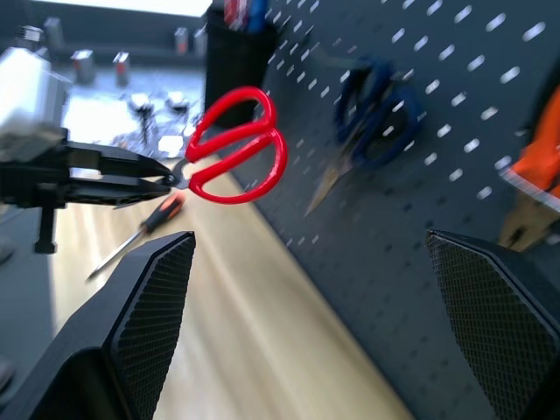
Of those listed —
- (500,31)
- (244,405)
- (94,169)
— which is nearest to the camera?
(500,31)

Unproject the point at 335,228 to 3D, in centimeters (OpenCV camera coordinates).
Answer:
(6.5, 2.0, 37.1)

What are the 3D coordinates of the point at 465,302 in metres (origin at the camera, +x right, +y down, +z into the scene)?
(0.047, 0.023, 0.085)

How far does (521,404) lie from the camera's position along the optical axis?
6.5cm

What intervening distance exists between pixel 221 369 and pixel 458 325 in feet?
1.000

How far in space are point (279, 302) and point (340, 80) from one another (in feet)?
0.846

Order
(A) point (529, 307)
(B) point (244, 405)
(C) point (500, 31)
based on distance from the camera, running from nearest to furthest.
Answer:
(A) point (529, 307) → (C) point (500, 31) → (B) point (244, 405)

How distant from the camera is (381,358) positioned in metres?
0.352

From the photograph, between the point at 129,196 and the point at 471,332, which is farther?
the point at 129,196

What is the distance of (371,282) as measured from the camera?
342mm

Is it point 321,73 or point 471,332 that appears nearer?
point 471,332

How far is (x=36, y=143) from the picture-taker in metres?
0.172

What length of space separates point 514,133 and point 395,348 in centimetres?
22.5

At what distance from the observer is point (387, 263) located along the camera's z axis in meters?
0.316

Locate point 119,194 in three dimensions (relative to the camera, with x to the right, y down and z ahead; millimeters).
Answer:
(-119, -11, 261)

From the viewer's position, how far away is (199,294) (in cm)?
41.1

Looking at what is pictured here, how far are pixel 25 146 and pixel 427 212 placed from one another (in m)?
0.263

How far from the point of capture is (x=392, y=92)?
0.262 m

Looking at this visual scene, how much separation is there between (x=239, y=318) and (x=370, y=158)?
0.755 feet

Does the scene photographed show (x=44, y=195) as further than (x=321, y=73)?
No

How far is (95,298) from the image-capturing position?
2.63 inches

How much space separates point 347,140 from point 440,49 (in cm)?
10.1

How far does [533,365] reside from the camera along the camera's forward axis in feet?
0.205
